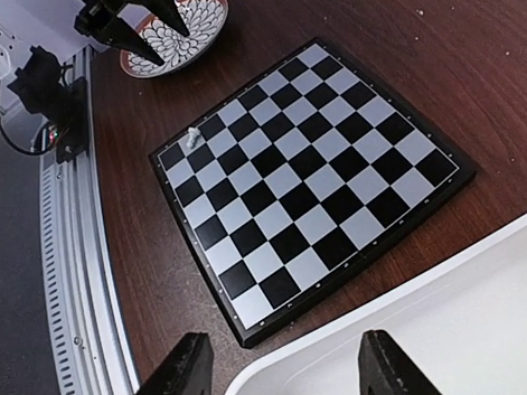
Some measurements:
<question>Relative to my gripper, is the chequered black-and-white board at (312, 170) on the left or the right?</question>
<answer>Right.</answer>
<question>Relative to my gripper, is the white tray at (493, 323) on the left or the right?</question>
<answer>Right.</answer>
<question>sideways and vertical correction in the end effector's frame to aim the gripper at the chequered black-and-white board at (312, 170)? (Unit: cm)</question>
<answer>Right: 3.1 cm, down: 9.2 cm.</answer>
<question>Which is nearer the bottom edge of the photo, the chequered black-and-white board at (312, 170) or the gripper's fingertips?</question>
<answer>The gripper's fingertips.</answer>
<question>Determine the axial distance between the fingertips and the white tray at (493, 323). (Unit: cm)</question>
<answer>12.5 cm.</answer>
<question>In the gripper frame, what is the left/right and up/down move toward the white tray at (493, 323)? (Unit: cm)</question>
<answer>Right: 18.5 cm, down: 16.2 cm.</answer>
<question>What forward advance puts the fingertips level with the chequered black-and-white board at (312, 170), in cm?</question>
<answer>29.0 cm.</answer>
